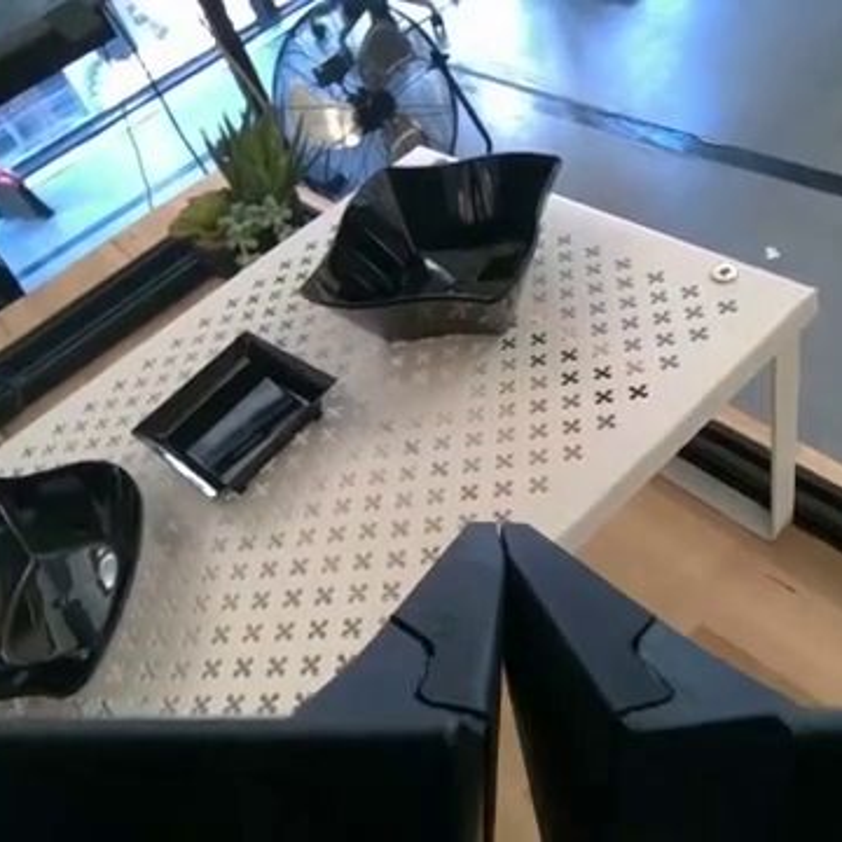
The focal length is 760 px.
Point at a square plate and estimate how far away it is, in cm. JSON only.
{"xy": [225, 422], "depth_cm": 29.9}
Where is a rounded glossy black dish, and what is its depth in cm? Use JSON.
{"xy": [24, 585], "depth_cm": 25.3}
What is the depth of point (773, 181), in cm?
203.1
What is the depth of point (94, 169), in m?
3.260
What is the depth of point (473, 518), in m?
0.244
